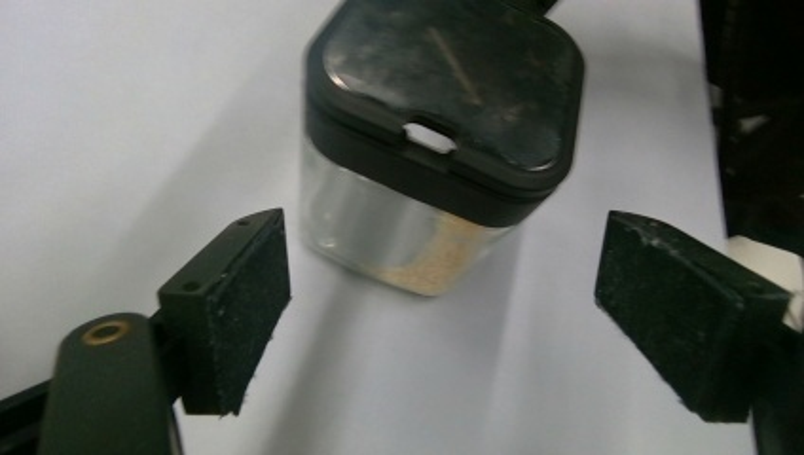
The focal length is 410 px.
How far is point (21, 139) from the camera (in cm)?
16.3
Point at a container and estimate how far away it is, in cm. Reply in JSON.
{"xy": [442, 86], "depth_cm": 10.9}
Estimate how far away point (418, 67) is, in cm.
11.0
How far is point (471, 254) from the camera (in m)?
0.14
